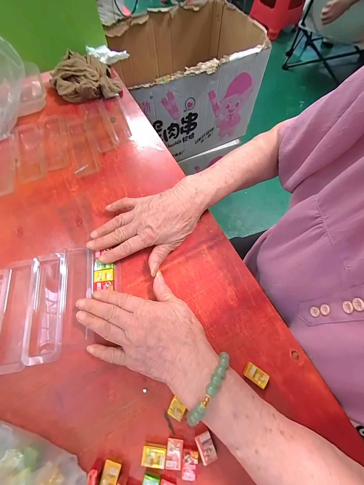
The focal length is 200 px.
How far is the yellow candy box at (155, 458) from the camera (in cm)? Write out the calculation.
Edge pixels: (155, 444), (152, 468)
Real size ~ 2.6 cm
Apparent size = sqrt((155 - 152)**2 + (468 - 444)**2) = 24 px
Depth = focal length * real size / apparent size = 200 * 2.6 / 24 = 21.7 cm
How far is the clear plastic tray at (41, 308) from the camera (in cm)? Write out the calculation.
Edge pixels: (48, 255), (40, 364)
Real size ~ 15.0 cm
Apparent size = sqrt((48 - 40)**2 + (364 - 255)**2) = 109 px
Depth = focal length * real size / apparent size = 200 * 15.0 / 109 = 27.5 cm
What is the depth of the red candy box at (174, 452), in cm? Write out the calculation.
Edge pixels: (175, 438), (172, 470)
Real size ~ 3.5 cm
Apparent size = sqrt((175 - 172)**2 + (470 - 438)**2) = 32 px
Depth = focal length * real size / apparent size = 200 * 3.5 / 32 = 21.9 cm
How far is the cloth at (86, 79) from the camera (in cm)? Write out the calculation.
Edge pixels: (49, 82), (119, 82)
Real size ~ 14.4 cm
Apparent size = 119 - 49 = 70 px
Depth = focal length * real size / apparent size = 200 * 14.4 / 70 = 41.1 cm
